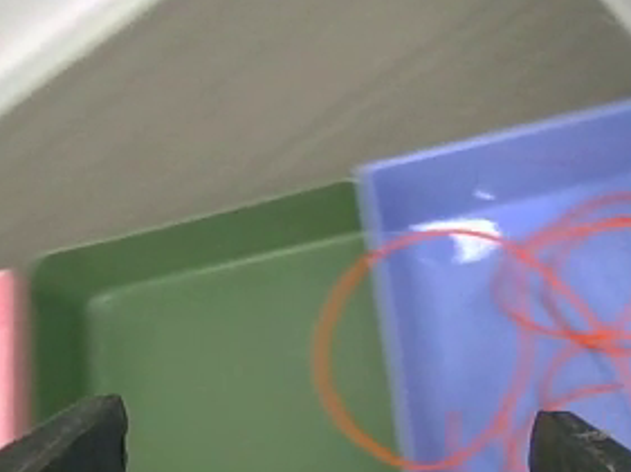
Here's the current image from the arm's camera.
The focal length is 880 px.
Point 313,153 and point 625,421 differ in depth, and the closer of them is point 625,421.
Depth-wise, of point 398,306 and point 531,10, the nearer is point 398,306.
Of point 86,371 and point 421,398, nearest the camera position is point 421,398.
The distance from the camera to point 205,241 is 44.4 centimeters.
